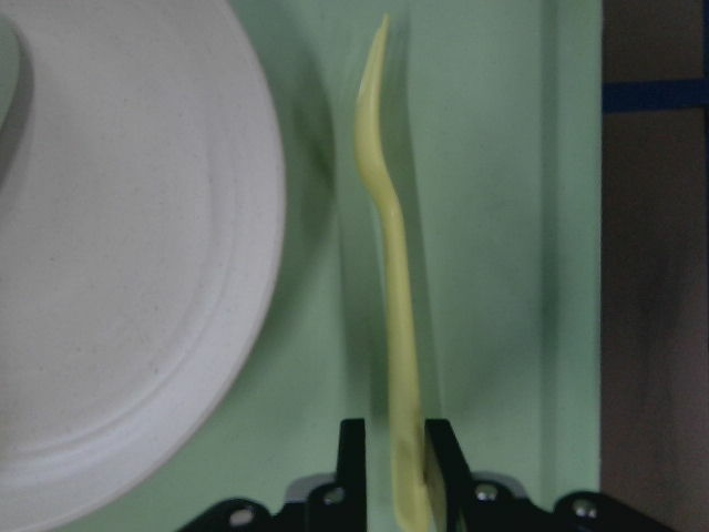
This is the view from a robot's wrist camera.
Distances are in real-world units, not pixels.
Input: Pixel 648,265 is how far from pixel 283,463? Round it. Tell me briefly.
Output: Roughly 15cm in a straight line.
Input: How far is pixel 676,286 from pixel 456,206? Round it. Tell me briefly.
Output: approx 8cm
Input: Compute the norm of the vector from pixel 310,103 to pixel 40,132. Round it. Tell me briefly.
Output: Best guess: 9cm.
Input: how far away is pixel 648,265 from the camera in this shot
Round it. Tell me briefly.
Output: Maybe 18cm.
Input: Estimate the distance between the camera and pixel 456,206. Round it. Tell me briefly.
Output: 18cm, roughly.
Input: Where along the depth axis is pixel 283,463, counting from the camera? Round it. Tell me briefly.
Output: Roughly 18cm from the viewpoint.
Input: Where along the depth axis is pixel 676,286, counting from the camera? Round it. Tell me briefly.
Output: Somewhere near 18cm.
